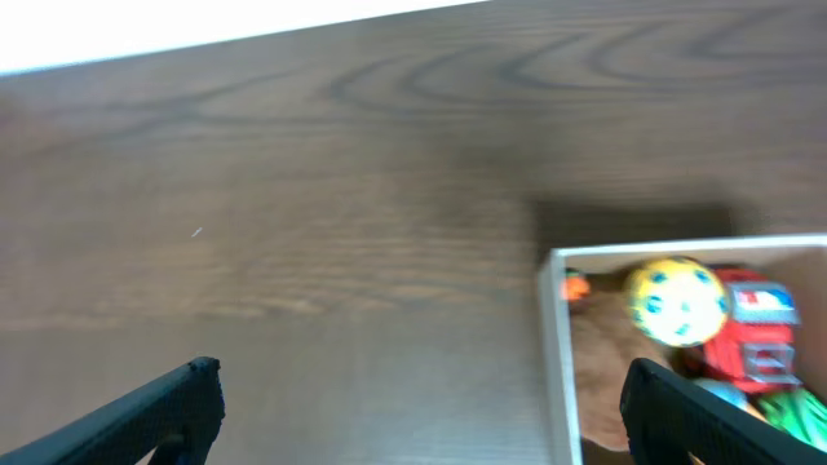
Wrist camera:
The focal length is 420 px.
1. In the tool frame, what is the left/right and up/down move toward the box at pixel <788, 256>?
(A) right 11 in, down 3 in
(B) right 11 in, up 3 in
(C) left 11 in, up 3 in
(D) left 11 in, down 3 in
(A)
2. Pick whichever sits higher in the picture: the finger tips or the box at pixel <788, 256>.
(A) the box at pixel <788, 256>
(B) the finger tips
(A)
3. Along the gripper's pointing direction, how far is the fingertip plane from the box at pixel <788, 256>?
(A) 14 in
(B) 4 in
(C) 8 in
(C)
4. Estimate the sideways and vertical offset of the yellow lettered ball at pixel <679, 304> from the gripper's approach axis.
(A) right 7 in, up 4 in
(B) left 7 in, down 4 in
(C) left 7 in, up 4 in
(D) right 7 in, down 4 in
(D)
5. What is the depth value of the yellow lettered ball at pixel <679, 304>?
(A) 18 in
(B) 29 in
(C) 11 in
(C)
